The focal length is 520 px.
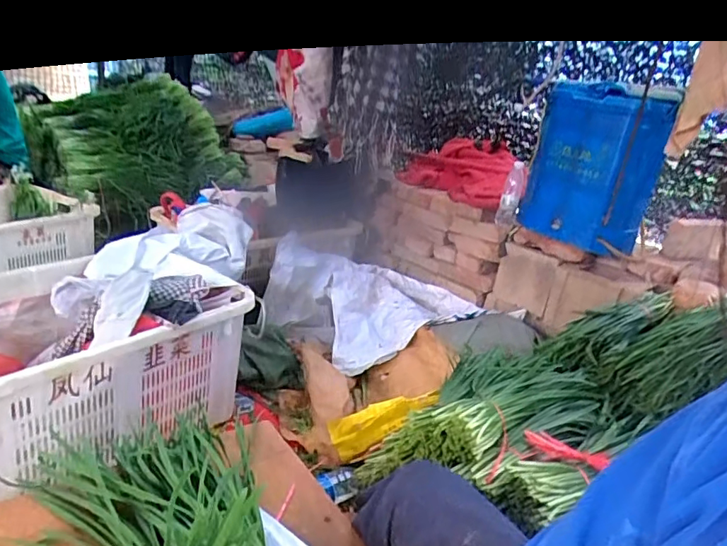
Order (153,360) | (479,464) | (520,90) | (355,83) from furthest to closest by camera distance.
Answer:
1. (520,90)
2. (355,83)
3. (153,360)
4. (479,464)

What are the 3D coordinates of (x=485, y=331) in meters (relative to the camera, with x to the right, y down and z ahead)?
(0.340, 0.163, 1.439)

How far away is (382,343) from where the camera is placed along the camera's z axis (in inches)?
62.43

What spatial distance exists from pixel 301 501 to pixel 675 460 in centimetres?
59.7

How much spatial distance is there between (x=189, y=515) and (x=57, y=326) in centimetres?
85.7

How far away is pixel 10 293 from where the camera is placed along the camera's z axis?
1.232 metres

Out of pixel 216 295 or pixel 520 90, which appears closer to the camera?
pixel 216 295

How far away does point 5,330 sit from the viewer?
1.231 meters

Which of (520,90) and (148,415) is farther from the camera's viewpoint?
(520,90)

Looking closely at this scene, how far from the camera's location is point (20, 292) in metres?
1.244

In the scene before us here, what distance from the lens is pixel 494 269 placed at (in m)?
1.741

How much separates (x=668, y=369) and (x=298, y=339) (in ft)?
3.502

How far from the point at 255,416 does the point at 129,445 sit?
56.5 cm

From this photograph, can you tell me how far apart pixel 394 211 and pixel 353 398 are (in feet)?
3.009

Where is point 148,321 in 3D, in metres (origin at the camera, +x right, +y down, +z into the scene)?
(-0.428, 0.097, 1.029)

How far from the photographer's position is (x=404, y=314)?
168.1 cm

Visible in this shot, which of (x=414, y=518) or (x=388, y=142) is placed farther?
(x=388, y=142)

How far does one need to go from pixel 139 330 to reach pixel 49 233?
3.062 ft

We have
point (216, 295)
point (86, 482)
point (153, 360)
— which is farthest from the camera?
point (216, 295)

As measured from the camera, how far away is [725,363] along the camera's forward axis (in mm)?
980

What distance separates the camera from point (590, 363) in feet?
3.583

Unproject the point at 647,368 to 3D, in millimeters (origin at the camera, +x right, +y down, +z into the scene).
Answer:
(559, 189, 1017)

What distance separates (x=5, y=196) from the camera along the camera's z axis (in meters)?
2.046
